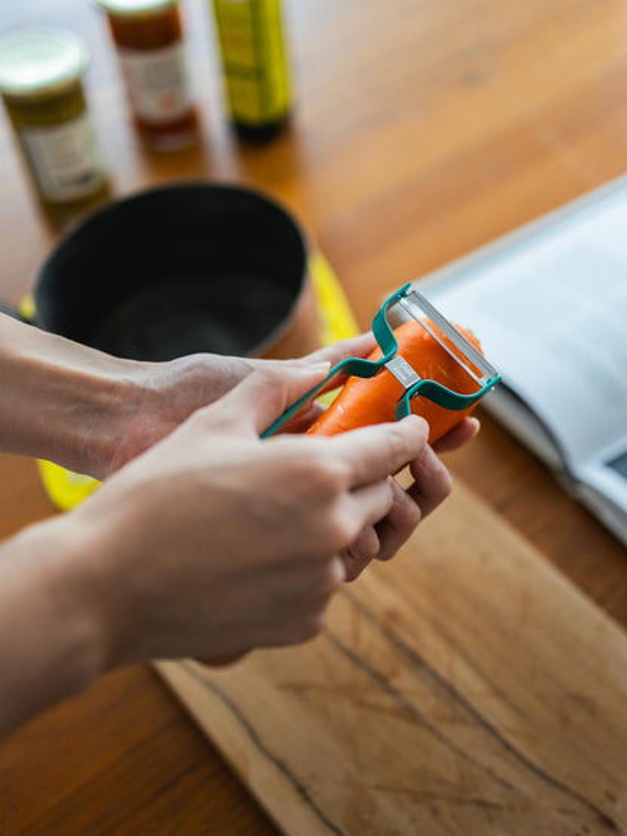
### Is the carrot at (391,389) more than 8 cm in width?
No

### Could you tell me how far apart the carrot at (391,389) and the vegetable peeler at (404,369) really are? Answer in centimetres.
1.3

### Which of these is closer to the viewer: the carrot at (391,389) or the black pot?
carrot

